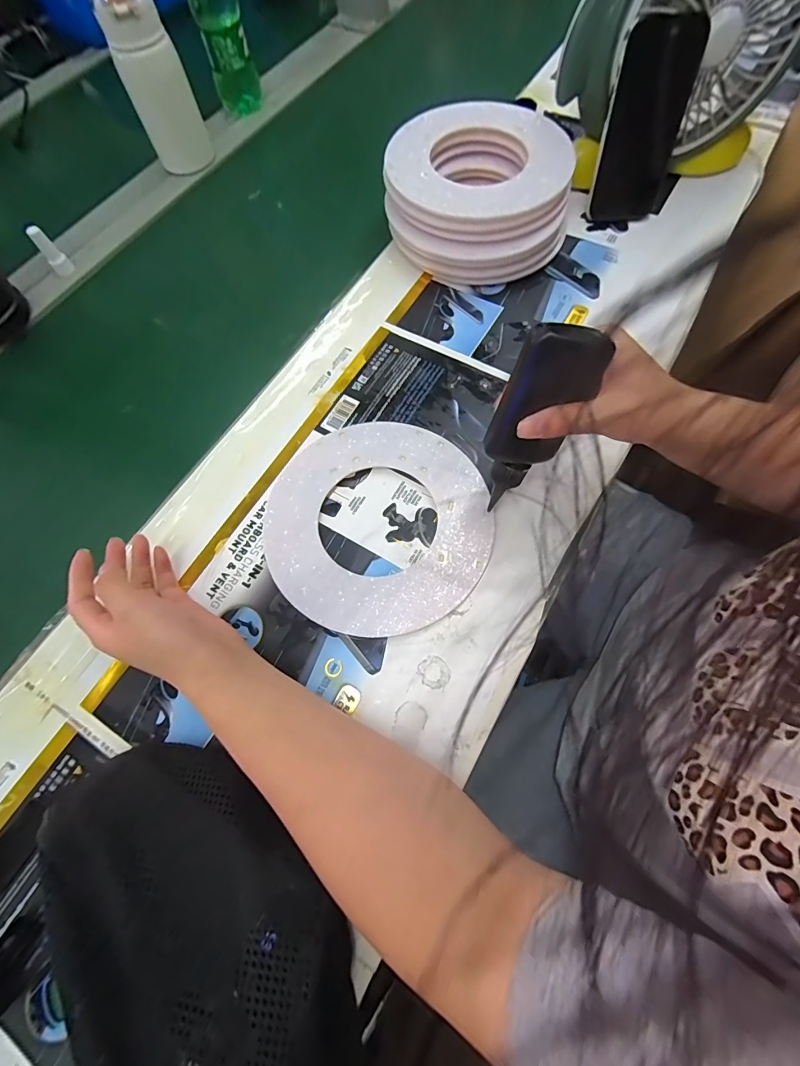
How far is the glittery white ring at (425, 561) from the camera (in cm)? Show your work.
Edges: (262, 530), (494, 530)
Physical span ≈ 20.0 cm
Span in pixels = 494 - 262 = 232 px
Focal length ≈ 410 px
Distance = focal length · physical span / span in pixels = 410 · 20.0 / 232 = 35.3 cm
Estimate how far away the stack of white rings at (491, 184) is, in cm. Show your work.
Edges: (382, 173), (574, 173)
Physical span ≈ 21.2 cm
Span in pixels = 574 - 382 = 192 px
Distance = focal length · physical span / span in pixels = 410 · 21.2 / 192 = 45.3 cm
